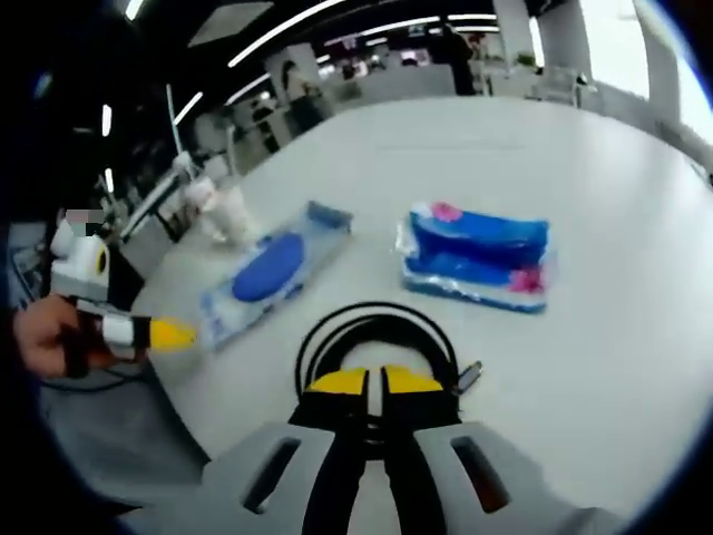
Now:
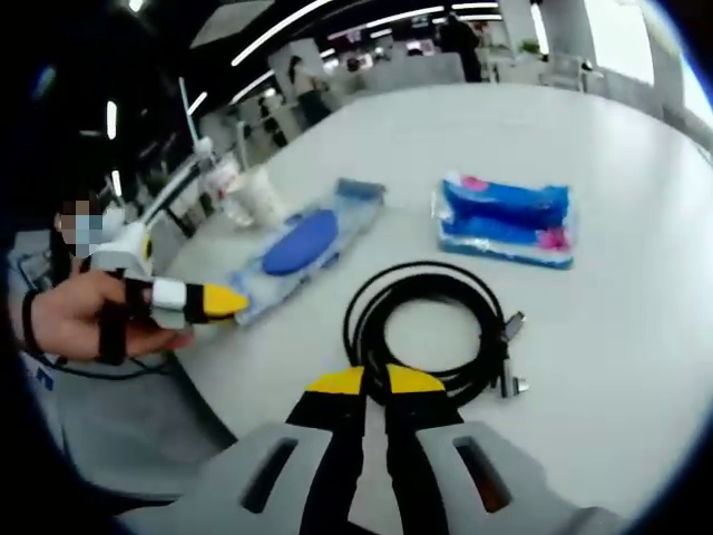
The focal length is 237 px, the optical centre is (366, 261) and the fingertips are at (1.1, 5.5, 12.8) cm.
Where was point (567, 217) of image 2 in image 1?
[544, 256]
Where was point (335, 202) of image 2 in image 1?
[305, 226]
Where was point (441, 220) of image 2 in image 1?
[405, 256]
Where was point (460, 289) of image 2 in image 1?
[415, 337]
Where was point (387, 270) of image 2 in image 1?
[343, 309]
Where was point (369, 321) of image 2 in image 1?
[322, 361]
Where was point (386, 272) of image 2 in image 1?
[342, 311]
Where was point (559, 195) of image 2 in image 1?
[537, 232]
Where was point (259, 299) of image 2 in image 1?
[227, 324]
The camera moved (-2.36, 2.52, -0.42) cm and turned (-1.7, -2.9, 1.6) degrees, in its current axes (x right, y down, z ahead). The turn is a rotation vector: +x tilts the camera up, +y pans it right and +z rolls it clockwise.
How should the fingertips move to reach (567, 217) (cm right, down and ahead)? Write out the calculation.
Same point in image 1: (544, 256)
Lens distortion: too large to triangulate
Depth by eye ≈ 15.2 cm
Right of the camera ≈ 18.0 cm
Down from the camera ≈ -3.9 cm
Offset = (right, down, depth) − fingertips = (18.0, -3.9, 15.2) − (1.1, 5.5, 12.8) = (16.9, -9.4, 2.4) cm
If I closed now, would that point be between the fingertips? no
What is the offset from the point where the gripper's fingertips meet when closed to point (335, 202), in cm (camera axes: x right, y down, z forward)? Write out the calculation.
Same point in image 1: (305, 226)
Lens distortion: small
With the camera's turn undone = (305, 226) rotated by (1.7, 2.9, -1.6) degrees = (316, 221)
Shift in x = 316 − 335 = -19 px
Pixels from centre = 316 − 366 = -50 px
Depth = (focal length × move right − pixels from centre × move ahead) ÷ shift = (237 × (-2.36) − (-50) × (-0.42)) ÷ (-19) = (-559.32 − 21) ÷ (-19) = -580.32 ÷ (-19) = 30.5 cm
Right of the camera ≈ -4.0 cm
Down from the camera ≈ -7.9 cm
Offset = (right, down, depth) − fingertips = (-4.0, -7.9, 30.5) − (1.1, 5.5, 12.8) = (-5.1, -13.4, 17.7) cm
If I closed now, would that point be between the fingertips? no
